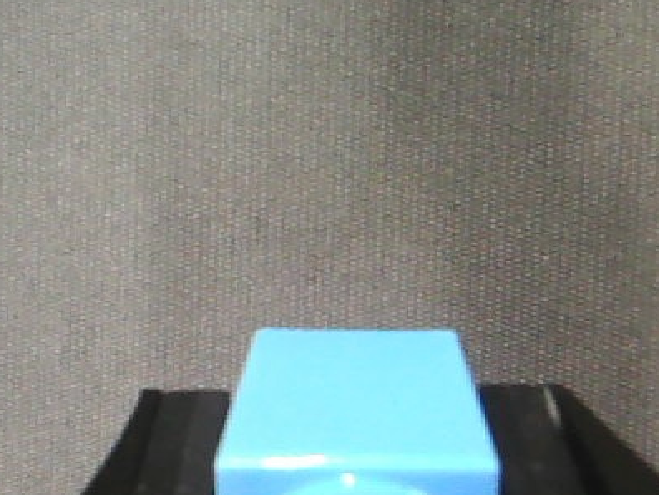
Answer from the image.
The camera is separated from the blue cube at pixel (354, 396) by 3.7 inches.
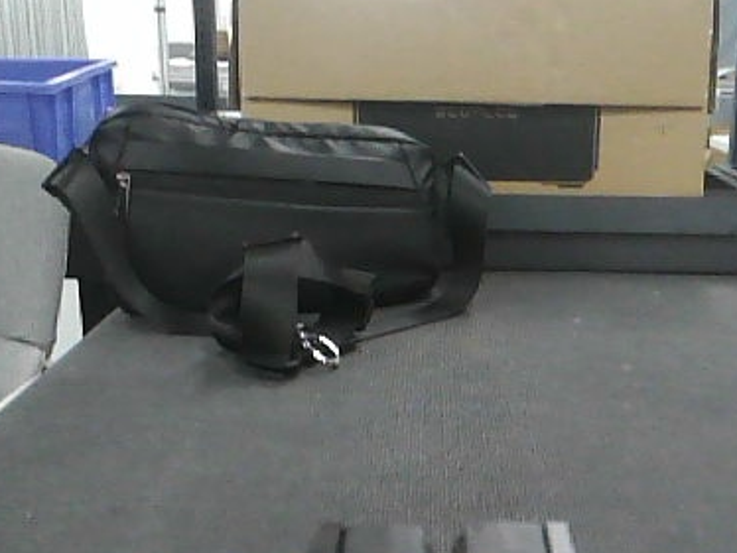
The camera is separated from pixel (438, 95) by 36.4 inches.
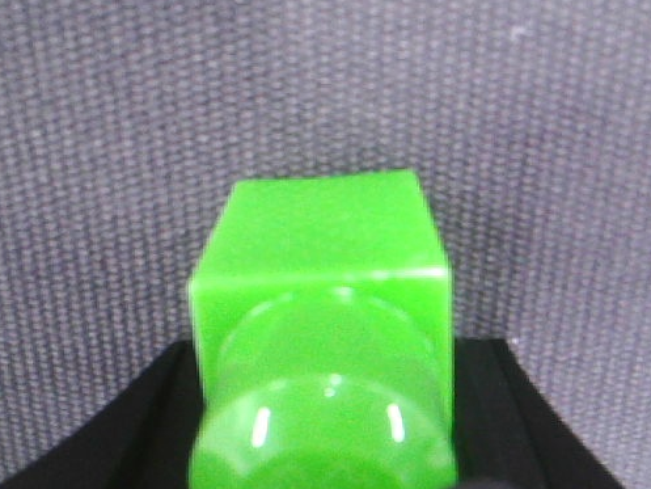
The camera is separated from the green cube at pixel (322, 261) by 3.2 inches.
